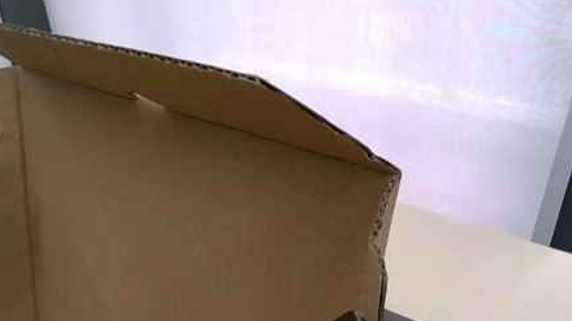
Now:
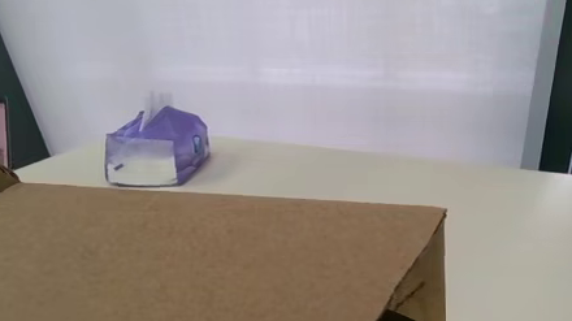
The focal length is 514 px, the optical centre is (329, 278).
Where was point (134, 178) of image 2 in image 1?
hidden
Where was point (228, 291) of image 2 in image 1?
moved
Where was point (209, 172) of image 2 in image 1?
hidden
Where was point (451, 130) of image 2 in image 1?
[464, 177]
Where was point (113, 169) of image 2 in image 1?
hidden
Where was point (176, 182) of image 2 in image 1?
hidden
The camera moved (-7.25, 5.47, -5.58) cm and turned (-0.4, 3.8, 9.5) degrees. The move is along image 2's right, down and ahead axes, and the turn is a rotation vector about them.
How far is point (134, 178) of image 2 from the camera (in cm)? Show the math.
Match in image 1: hidden, so can't triangulate
Depth ≈ 59.6 cm
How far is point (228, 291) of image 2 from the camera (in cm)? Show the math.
Match in image 1: it moved, so can't triangulate
Depth ≈ 7.6 cm
